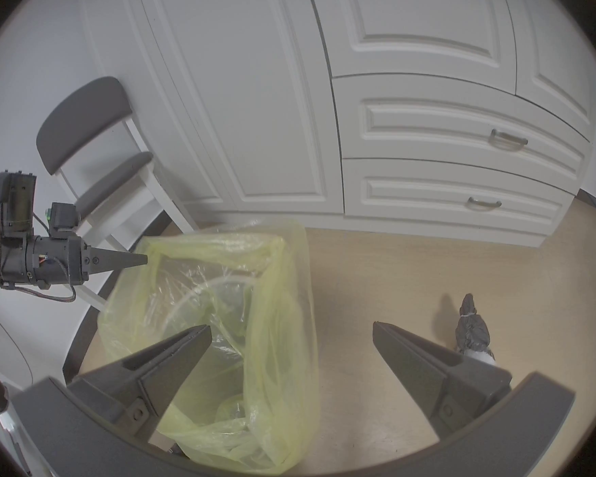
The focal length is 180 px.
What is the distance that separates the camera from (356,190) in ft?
1.482

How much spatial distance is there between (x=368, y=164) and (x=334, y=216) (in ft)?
0.681

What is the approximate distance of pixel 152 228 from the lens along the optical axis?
79.9 cm

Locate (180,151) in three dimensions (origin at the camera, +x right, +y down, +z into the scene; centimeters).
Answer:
(-40.9, -30.5, 49.8)

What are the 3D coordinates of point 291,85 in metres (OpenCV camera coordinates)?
(-0.009, -0.318, 0.294)

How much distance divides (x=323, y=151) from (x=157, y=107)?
21.30 inches

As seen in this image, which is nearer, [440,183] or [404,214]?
[440,183]

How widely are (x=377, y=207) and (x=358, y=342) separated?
35.3 cm

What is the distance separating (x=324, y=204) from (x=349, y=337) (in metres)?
0.368

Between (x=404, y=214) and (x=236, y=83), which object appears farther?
(x=404, y=214)

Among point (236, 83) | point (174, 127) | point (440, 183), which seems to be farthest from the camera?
point (174, 127)

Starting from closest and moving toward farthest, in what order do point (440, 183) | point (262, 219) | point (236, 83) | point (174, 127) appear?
point (236, 83), point (440, 183), point (174, 127), point (262, 219)

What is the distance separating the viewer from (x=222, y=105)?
355 mm

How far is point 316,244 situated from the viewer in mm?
583

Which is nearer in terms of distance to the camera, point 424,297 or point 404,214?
point 424,297

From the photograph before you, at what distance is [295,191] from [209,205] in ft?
1.321

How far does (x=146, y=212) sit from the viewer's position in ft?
2.505

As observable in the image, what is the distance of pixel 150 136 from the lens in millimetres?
463

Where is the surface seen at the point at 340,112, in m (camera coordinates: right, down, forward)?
(0.092, -0.262, 0.314)

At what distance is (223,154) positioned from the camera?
0.473 meters

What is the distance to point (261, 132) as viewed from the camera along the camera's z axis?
39.7 centimetres

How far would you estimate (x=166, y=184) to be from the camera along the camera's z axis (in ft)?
1.920

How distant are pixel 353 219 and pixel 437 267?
294 millimetres
